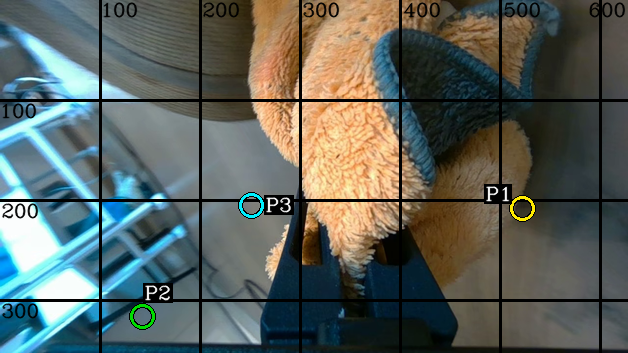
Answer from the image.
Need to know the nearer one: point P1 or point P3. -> Point P1
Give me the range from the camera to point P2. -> Approx. 1864 millimetres
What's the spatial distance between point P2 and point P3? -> Approx. 1854 millimetres
